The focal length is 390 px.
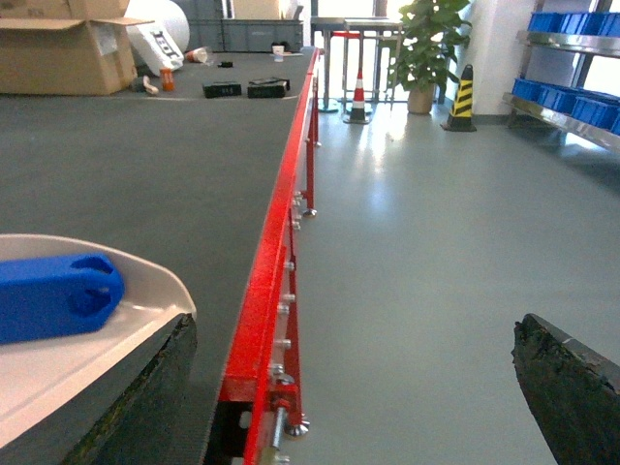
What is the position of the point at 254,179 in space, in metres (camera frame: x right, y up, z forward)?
(-0.124, 0.121, 0.767)

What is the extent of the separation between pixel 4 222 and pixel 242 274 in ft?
1.375

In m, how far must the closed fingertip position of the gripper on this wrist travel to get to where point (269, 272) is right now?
0.399

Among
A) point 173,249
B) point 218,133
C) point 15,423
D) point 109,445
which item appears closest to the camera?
point 109,445

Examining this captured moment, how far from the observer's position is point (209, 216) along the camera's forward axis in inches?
24.88

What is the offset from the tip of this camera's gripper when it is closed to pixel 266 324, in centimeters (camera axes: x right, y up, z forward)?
(-6.2, -6.5, 30.7)

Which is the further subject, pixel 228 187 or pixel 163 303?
pixel 228 187

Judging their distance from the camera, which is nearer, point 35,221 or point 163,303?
point 163,303

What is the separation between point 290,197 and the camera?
0.709 m

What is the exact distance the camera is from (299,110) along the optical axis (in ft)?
4.106

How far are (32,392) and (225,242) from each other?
0.342 metres

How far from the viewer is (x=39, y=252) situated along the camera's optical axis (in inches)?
11.31

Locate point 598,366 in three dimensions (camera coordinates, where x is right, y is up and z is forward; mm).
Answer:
(58, -26, 79)

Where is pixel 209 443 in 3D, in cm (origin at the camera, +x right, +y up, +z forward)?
(-8.3, -15.8, 30.0)

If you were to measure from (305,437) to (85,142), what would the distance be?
100.3 centimetres

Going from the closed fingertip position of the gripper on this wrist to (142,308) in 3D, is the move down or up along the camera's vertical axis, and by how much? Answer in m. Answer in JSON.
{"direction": "down", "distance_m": 0.028}

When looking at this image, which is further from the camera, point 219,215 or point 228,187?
point 228,187

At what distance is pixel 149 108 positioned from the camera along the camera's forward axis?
127.4 centimetres

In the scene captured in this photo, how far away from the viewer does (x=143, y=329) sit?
10.48 inches

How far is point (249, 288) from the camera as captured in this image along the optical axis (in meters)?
0.464

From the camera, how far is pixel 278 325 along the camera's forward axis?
17.33 inches

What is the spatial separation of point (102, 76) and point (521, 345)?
169.3 cm

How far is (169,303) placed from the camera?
11.61 inches

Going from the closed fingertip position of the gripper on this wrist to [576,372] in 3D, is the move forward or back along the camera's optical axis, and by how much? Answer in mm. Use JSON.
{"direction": "back", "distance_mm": 23}

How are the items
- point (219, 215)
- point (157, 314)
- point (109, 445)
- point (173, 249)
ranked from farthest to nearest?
point (219, 215) → point (173, 249) → point (157, 314) → point (109, 445)

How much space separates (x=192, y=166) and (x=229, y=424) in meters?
0.627

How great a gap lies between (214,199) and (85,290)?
0.440 metres
